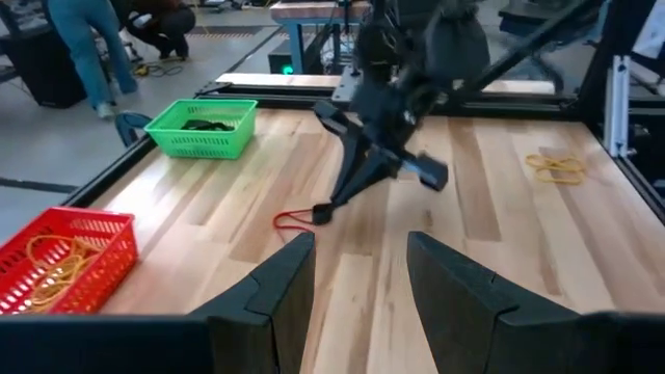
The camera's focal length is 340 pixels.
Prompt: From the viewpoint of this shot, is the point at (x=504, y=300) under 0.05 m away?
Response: nope

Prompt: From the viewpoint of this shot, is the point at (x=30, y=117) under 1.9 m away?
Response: nope

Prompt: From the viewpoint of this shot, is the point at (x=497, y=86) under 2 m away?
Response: yep

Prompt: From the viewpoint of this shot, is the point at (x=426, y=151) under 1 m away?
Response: yep

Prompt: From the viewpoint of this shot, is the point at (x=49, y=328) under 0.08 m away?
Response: yep

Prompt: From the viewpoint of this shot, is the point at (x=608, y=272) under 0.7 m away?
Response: yep

